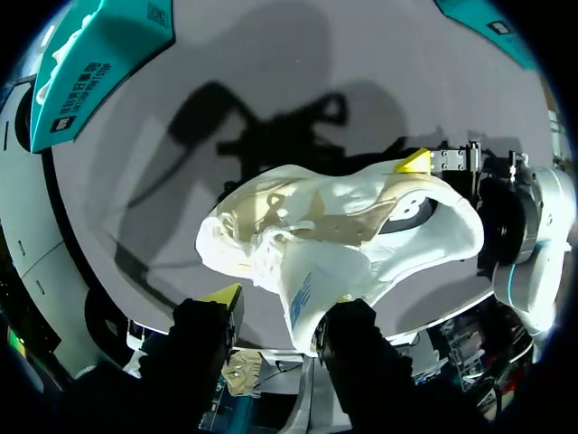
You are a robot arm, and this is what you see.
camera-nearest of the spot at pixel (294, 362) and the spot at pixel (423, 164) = The spot at pixel (423, 164).
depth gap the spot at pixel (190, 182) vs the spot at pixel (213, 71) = 0.060 m.
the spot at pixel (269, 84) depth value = 0.168 m.
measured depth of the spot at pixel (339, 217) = 0.135 m.
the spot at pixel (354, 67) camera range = 0.147 m.
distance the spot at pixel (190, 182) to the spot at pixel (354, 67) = 0.240 m.
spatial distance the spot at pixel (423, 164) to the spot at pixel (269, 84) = 0.171 m.
